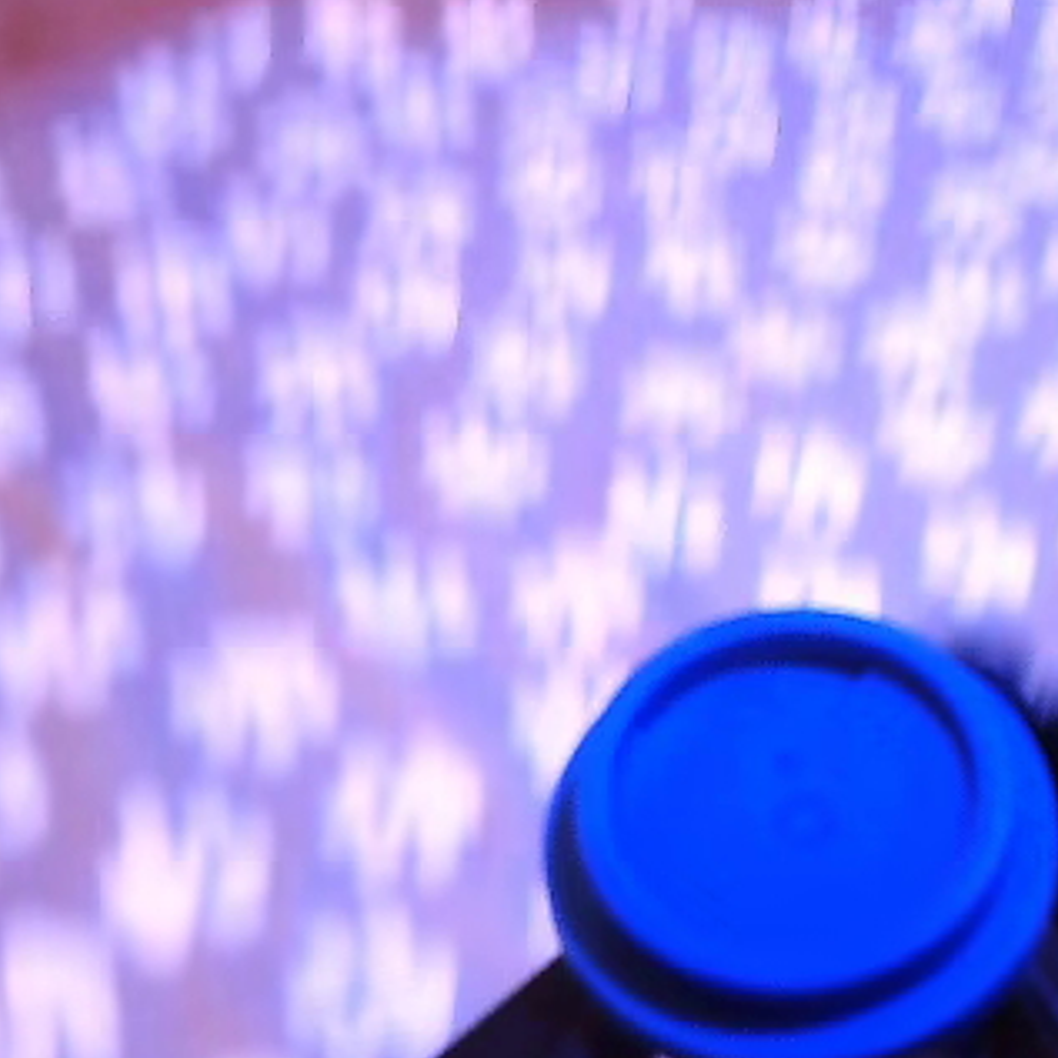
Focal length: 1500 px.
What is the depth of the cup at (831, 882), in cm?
10.0
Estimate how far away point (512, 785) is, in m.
0.328
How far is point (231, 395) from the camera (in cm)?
39.3
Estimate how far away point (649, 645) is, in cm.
35.7
